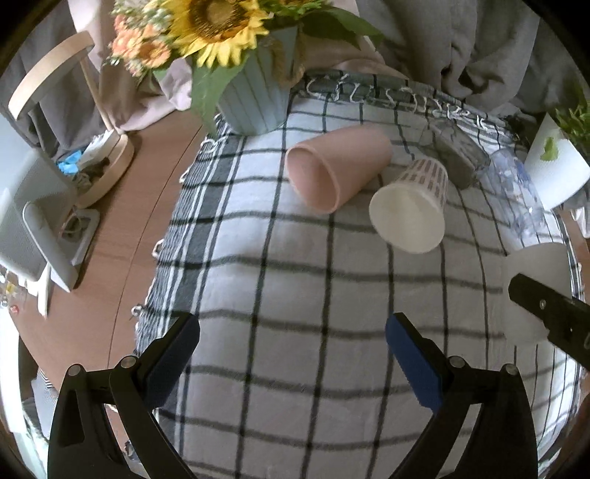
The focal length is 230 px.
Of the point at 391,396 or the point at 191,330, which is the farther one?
the point at 391,396

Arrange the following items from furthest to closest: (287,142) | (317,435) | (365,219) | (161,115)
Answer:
(161,115) > (287,142) > (365,219) > (317,435)

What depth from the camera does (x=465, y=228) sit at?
0.696 ft

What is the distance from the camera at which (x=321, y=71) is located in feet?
1.005

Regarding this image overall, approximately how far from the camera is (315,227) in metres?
0.224

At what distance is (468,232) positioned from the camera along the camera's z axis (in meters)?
0.210

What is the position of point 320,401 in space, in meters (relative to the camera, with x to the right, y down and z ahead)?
(0.024, 0.126, 0.156)

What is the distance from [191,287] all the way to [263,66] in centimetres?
25.6

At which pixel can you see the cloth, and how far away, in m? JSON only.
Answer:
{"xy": [295, 295], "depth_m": 0.197}

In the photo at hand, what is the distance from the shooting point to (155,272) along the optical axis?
0.222 metres

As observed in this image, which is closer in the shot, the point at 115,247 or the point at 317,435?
the point at 317,435

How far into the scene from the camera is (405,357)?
0.083 meters

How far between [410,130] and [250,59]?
10.21 inches

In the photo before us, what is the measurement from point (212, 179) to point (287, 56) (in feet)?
0.600

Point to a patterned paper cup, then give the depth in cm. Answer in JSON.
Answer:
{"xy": [411, 206], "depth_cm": 16.8}

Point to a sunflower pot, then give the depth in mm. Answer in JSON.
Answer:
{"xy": [254, 100], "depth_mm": 239}

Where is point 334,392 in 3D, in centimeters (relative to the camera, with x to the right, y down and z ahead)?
(3.5, 11.8, 15.9)

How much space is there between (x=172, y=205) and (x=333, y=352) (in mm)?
253

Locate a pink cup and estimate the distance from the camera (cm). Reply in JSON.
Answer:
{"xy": [337, 168], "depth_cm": 17.8}

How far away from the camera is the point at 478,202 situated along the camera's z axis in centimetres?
22.7

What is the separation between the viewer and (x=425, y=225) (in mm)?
170
